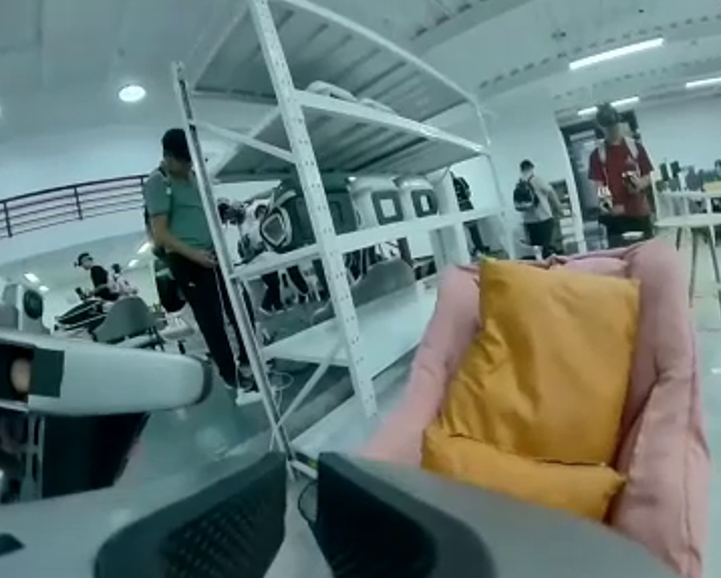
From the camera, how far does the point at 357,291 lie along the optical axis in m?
1.94

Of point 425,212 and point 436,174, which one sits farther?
point 436,174

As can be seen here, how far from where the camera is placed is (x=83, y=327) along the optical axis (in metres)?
1.87

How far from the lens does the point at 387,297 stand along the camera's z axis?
192.1cm

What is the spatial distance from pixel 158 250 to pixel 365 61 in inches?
60.23

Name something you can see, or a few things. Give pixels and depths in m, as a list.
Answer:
- large orange cushion [558, 343]: 0.573 m

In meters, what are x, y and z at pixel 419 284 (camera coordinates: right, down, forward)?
(0.411, -0.029, 2.126)

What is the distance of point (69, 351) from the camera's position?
7.8cm

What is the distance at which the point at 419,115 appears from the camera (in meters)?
2.29

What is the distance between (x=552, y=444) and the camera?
507 millimetres

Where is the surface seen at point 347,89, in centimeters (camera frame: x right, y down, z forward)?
(-3.9, -113.1, 158.3)

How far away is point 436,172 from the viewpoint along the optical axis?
98.85 inches

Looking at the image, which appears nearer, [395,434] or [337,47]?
[395,434]

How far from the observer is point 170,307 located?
5.773ft

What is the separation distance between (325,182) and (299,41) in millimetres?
643

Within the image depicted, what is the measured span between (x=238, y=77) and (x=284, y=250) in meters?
0.87

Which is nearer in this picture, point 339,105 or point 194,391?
point 194,391

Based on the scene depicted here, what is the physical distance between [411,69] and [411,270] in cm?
135.6
